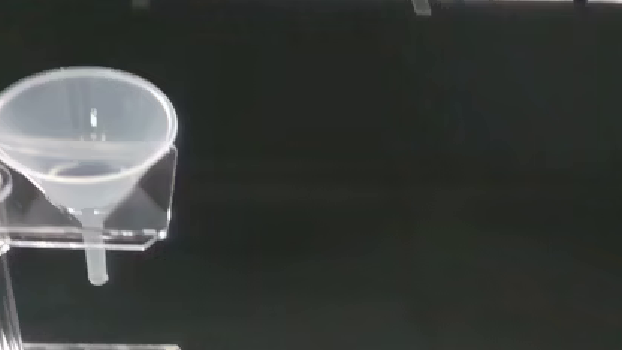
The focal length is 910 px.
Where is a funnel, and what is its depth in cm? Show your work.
Pixel: (81, 130)
Edges: (44, 194), (168, 102)
Size in the image = sqrt((168 - 44)^2 + (194 - 102)^2) = 154 px
Physical size ≈ 7.6 cm
Depth = focal length * physical size / size in the image = 910 * 7.6 / 154 = 44.9 cm
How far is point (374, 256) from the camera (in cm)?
70.6
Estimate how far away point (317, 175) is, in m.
0.78
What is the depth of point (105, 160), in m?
0.46
